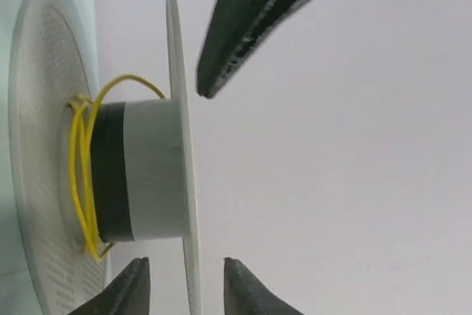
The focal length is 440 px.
How far apart sideways are the gripper tips and the white perforated plastic spool at (48,73), and in what direction in centimeters? Return JSON. Positive means right. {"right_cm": -6.6}
how far ahead of the gripper tips is the white perforated plastic spool at (48,73) along its axis
Use centimeters. Return JSON. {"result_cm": 10.4}
